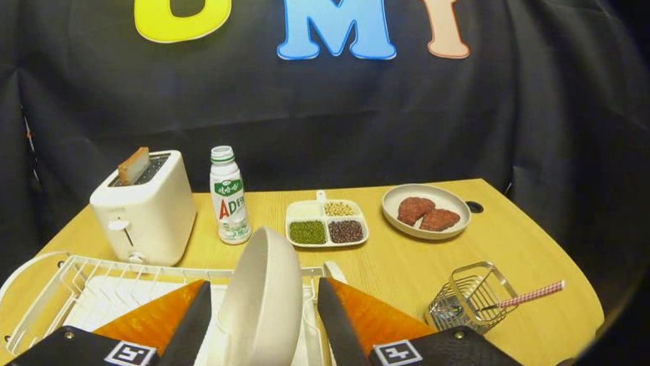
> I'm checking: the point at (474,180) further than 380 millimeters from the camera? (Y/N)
Y
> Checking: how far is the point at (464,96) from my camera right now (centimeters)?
approx. 80.5 centimeters
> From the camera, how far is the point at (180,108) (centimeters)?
approx. 61.0 centimeters
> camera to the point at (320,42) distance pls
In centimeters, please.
approx. 64.8 centimeters
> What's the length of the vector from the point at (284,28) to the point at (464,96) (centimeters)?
approx. 62.4 centimeters
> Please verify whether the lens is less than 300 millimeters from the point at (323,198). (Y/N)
N
